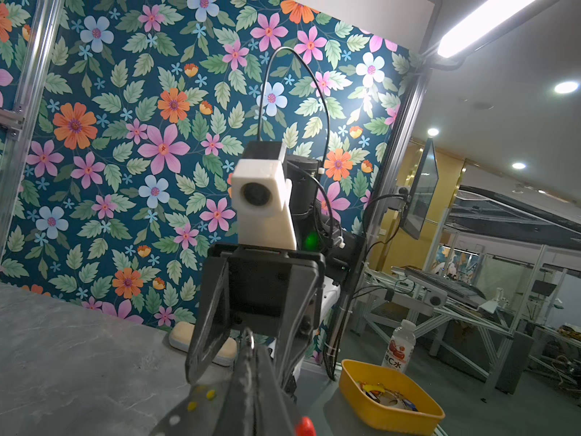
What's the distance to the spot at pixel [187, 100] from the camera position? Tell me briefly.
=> Close to 64.9cm.
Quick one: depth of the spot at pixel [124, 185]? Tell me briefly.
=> The depth is 63.7cm.
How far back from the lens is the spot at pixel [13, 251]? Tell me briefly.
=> The camera is 58.5cm from the spot at pixel [13, 251].
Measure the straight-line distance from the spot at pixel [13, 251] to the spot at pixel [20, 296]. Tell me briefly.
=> About 16.3cm, straight-line.
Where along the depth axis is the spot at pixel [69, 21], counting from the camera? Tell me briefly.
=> The camera is 57.6cm from the spot at pixel [69, 21].
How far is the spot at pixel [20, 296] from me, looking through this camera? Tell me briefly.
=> I'd say 51.5cm.
